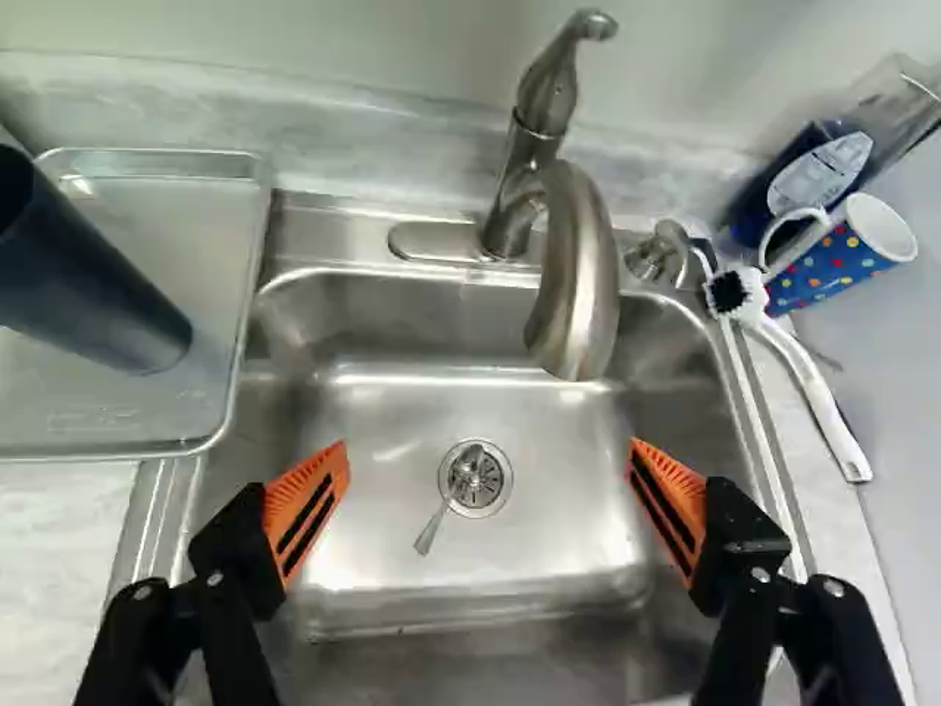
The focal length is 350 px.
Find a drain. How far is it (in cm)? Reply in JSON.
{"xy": [475, 469], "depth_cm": 54.0}
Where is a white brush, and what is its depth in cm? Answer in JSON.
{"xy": [737, 294], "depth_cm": 41.5}
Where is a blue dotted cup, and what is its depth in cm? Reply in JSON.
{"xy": [863, 239], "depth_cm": 33.7}
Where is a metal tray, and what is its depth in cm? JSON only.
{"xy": [184, 212], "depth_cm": 36.8}
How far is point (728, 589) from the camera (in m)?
0.103
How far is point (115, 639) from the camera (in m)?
0.086
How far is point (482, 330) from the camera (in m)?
0.495
